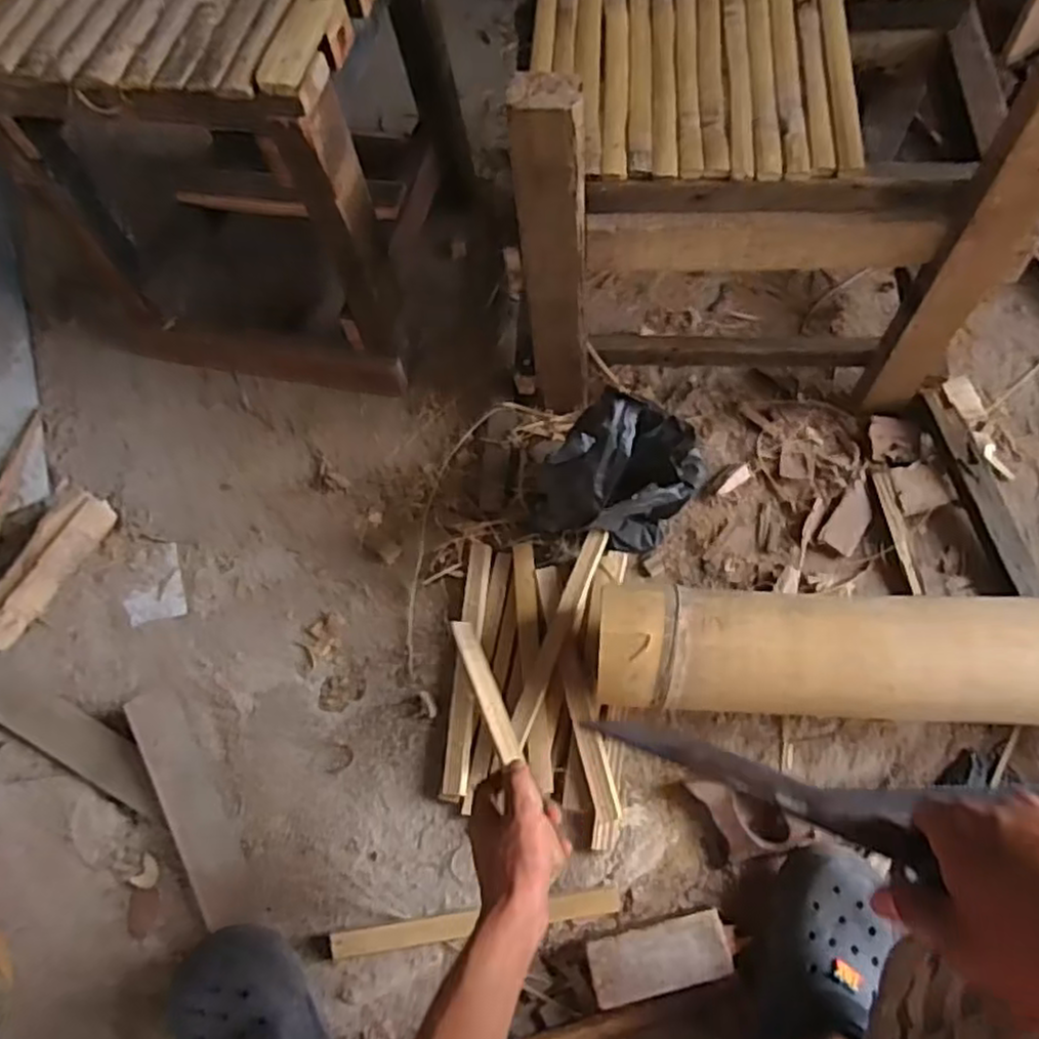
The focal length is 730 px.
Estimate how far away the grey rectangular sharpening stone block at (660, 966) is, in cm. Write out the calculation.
Edges: (589, 979), (730, 940)
True size ≈ 13.8 cm
Size in the image = sqrt((730 - 589)^2 + (979 - 940)^2) = 146 px
Depth = focal length * true size / size in the image = 730 * 13.8 / 146 = 69.0 cm
